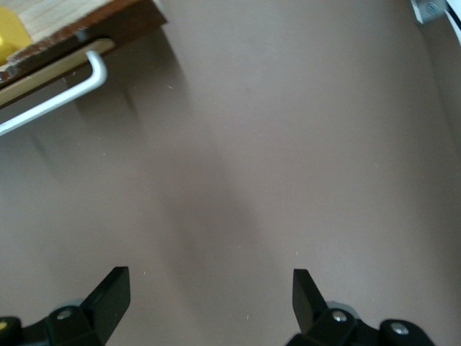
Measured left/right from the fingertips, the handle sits 126 millimetres to the left.
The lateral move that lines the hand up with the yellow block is 206 millimetres to the left.
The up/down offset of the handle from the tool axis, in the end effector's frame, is 144 millimetres up.
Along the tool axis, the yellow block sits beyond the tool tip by 138 millimetres.
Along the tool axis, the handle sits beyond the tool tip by 140 millimetres.
